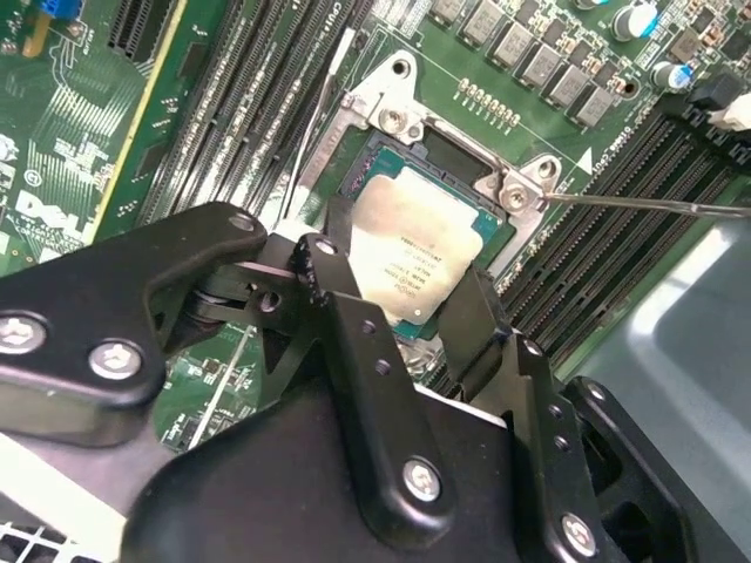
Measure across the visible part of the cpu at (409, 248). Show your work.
Actual size ≈ 4.2 cm
Endpoints: (354, 209), (457, 282)
Size in pixels = sqrt((457 - 354)^2 + (282 - 209)^2) = 126 px
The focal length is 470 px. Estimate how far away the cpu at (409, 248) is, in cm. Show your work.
Distance = focal length * actual size / size in pixels = 470 * 4.2 / 126 = 15.7 cm
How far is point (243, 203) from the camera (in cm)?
15.1
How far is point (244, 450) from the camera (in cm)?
6.1
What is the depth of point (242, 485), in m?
0.06
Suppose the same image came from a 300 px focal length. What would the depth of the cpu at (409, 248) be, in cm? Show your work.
Distance = focal length * actual size / size in pixels = 300 * 4.2 / 126 = 10.0 cm
